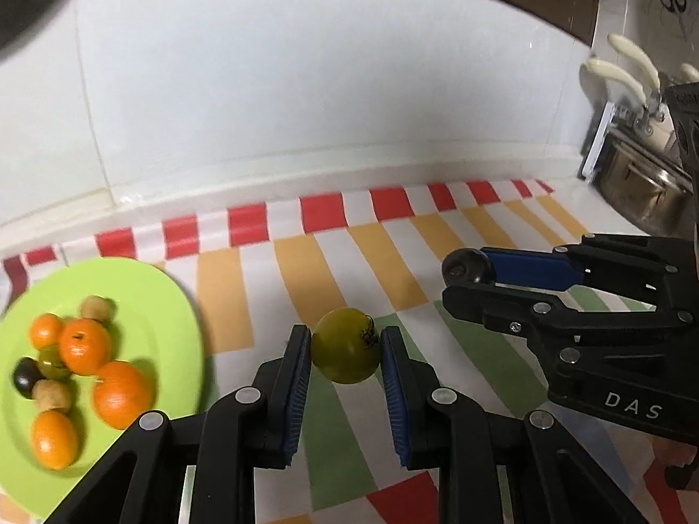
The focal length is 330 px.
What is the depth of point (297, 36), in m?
0.224
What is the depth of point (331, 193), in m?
0.318
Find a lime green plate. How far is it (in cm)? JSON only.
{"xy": [159, 310], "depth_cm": 20.0}
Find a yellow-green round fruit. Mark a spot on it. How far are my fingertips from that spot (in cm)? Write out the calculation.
Where the fingertips would meet: at (344, 337), depth ≈ 13.1 cm
Yellow-green round fruit: at (347, 353), depth ≈ 11.6 cm
Ahead = object depth - fingertip depth = 11.6 - 13.1 = -1.5 cm
Right of the fingertips ≈ 0.1 cm
Down from the fingertips ≈ 0.3 cm
Total distance = √(ahead² + right² + down²) = √((-1.5)² + 0.1² + 0.3²) = 1.5 cm
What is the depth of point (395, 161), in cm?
33.4
